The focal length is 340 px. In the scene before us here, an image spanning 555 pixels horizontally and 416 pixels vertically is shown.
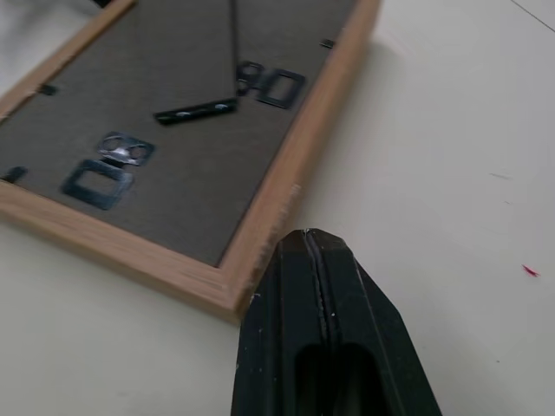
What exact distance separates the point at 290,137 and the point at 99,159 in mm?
67

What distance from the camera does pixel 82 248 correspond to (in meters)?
0.100

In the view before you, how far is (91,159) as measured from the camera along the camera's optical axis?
0.117 meters

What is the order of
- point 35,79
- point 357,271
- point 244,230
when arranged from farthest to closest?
point 35,79
point 244,230
point 357,271

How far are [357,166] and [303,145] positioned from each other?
36 mm

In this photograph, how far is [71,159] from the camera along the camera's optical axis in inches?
4.62

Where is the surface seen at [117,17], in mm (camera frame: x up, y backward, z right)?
(91, -161, -74)

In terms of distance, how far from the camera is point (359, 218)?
12.8cm

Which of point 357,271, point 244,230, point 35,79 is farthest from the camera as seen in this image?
point 35,79

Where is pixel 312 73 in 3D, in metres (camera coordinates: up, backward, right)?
(0.054, -0.137, 0.016)

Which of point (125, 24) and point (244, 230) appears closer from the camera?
point (244, 230)

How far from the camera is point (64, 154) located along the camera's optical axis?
0.119m

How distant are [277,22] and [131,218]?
111 mm

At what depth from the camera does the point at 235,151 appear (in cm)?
11.8

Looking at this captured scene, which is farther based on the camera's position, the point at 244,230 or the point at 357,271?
the point at 244,230

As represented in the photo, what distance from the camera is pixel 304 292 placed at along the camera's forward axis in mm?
66

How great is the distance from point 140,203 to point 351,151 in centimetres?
8.8

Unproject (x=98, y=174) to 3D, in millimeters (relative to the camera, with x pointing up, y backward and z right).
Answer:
(11, -114, -58)

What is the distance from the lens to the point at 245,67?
0.140 m

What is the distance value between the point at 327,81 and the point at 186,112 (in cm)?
5.5

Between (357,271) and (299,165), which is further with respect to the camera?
(299,165)

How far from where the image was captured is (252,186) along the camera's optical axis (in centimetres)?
10.9

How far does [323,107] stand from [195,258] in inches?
2.82
